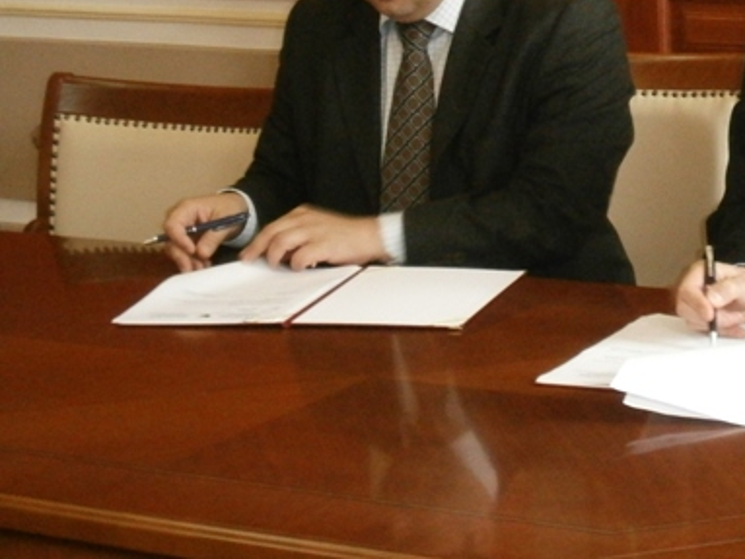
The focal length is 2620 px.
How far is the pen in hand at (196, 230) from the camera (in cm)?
334.0
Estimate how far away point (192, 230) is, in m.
3.334
